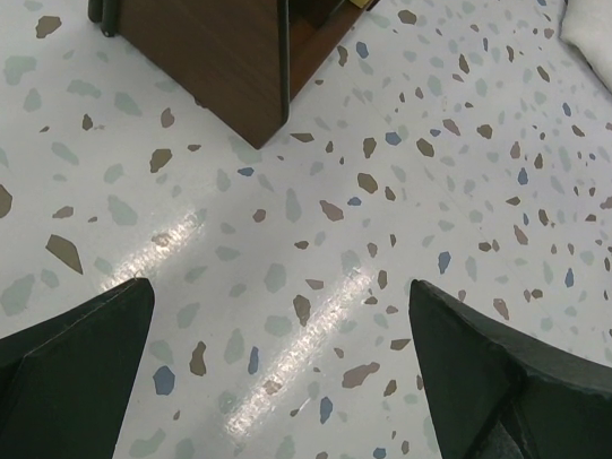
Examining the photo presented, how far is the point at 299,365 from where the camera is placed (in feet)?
0.937

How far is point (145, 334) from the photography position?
0.142 meters

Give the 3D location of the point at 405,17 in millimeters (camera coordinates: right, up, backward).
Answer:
(91, 195, -398)

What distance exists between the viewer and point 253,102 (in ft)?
0.870

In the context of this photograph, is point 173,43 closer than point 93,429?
No

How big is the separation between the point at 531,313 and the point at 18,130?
1.318 feet

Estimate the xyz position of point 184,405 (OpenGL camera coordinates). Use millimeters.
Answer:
(-69, -101, -254)

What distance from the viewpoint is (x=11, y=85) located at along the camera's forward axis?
0.829 ft

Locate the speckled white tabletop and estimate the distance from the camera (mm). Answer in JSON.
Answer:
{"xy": [308, 317], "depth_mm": 296}

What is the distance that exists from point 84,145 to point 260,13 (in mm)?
136

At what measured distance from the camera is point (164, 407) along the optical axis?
0.817ft

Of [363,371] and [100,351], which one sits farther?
[363,371]

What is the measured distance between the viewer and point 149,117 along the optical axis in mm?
282

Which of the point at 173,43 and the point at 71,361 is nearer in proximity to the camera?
the point at 71,361

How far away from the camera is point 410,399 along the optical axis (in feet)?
1.025

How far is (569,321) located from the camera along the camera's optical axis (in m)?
0.394

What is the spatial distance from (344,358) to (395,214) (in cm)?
11.7

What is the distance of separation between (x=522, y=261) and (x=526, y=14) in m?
0.287
